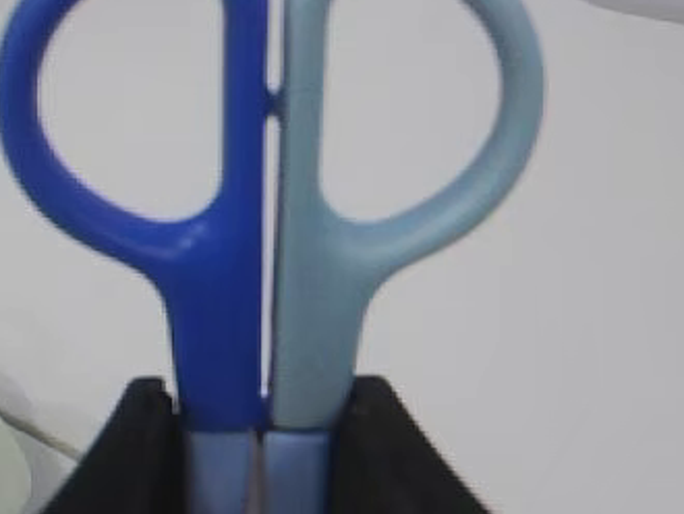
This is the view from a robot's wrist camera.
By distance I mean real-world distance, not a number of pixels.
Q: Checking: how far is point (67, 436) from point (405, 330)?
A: 14.7 cm.
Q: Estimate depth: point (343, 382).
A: 10.9 cm.
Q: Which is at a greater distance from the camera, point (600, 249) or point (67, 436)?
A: Point (600, 249).
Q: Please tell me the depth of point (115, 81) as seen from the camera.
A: 63.6 cm.
